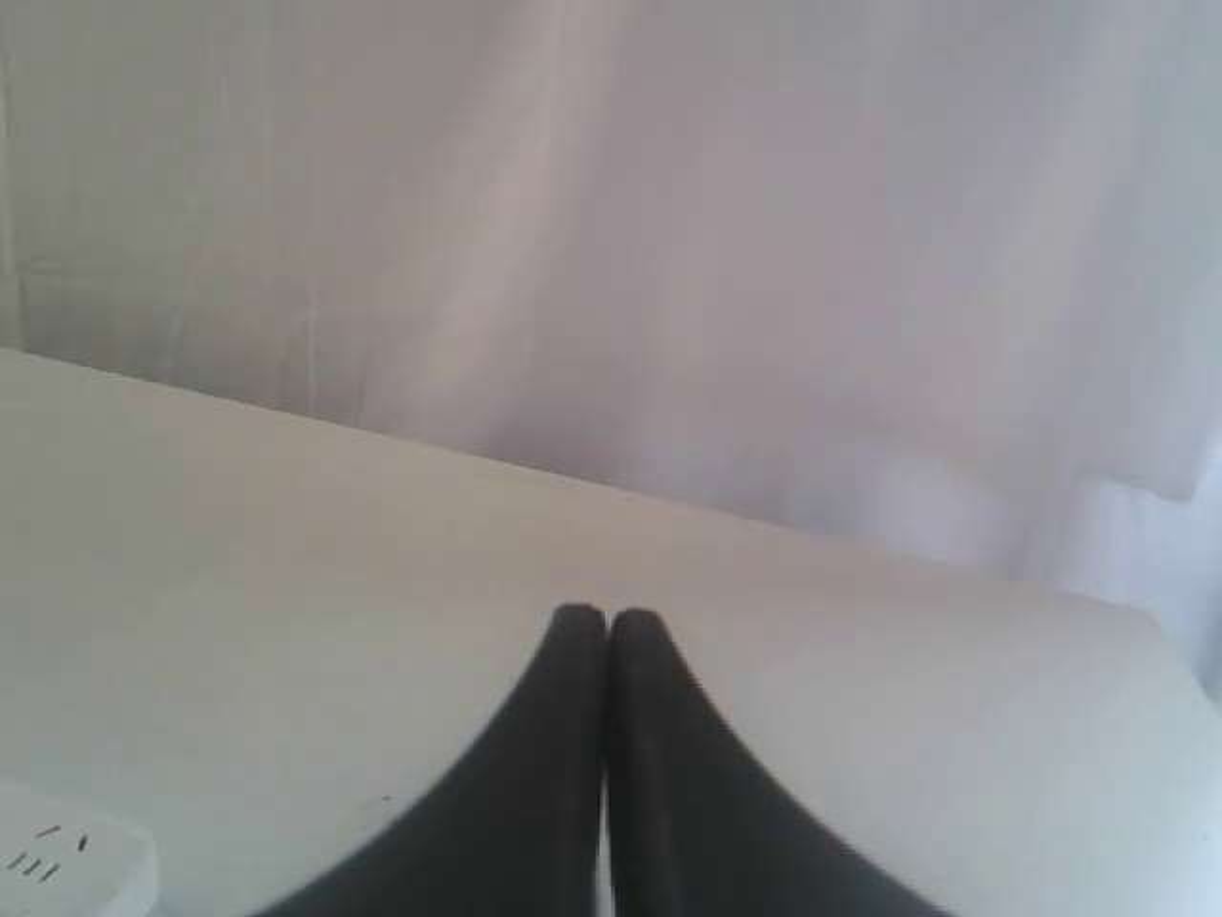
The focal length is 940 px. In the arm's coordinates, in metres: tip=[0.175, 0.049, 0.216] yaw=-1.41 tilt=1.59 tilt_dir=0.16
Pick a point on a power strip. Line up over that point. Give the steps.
Power strip: pixel (73, 860)
Where the gripper would land: below the picture
Gap right in the picture ~ -0.159 m
Gap up in the picture ~ 0.154 m
Picture right, in the arm's axes = (cos(yaw), sin(yaw)) = (cos(-1.41), sin(-1.41)) = (0.160, -0.987)
Picture up, in the arm's axes = (-sin(yaw), cos(yaw)) = (0.987, 0.160)
Move = gap right * picture right + gap up * picture up = -0.159 * (0.160, -0.987) + 0.154 * (0.987, 0.160) = (0.127, 0.182) m
Goal = tip + move = (0.175, 0.049) + (0.127, 0.182) = (0.302, 0.231) m
Distance to move = sqrt(0.127**2 + 0.182**2) = 0.222 m
Lined up before moving (within 0.02 m)? 0.222 >= 0.02, so no
